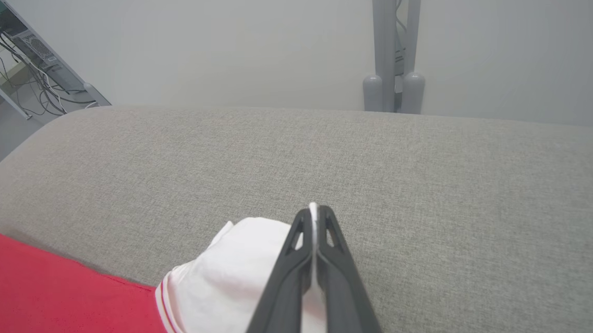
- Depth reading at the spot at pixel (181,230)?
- 0.22m
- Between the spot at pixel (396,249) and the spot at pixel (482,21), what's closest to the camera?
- The spot at pixel (396,249)
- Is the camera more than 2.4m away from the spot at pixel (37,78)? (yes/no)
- No
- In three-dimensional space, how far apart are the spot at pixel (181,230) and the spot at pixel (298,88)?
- 0.43m
